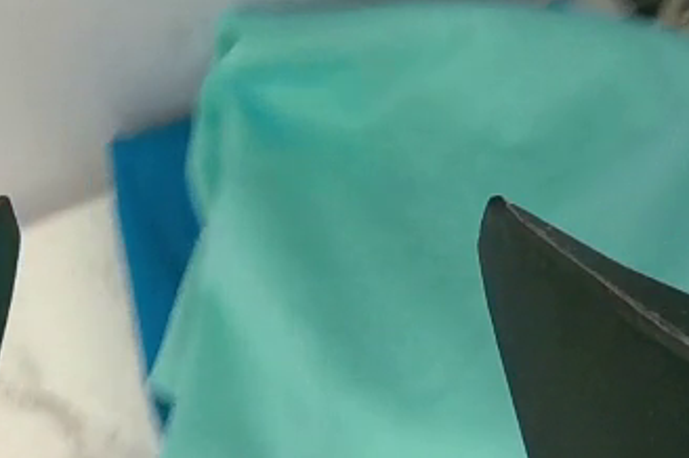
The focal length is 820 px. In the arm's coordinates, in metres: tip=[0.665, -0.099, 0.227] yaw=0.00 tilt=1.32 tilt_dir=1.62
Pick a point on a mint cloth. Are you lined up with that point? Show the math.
Mint cloth: pixel (328, 370)
Where the gripper would land if lowered straight down: (334, 354)
Gap right in the image ≈ -0.003 m
Gap up in the image ≈ -0.005 m
Image right, in the arm's axes = (cos(yaw), sin(yaw)) = (cos(0.00), sin(0.00)) = (1.000, 0.000)
Image up, in the arm's axes = (-sin(yaw), cos(yaw)) = (0.000, 1.000)
Move = gap right * image right + gap up * image up = -0.003 * (1.000, 0.000) + (-0.005) * (0.000, 1.000) = (-0.003, -0.005) m
Target = tip + move = (0.665, -0.099) + (-0.003, -0.005) = (0.662, -0.104) m
Length of the move = sqrt((-0.003)^2 + (-0.005)^2) = 0.006 m
Lined up (within 0.02 m)? 0.006 < 0.02, so yes
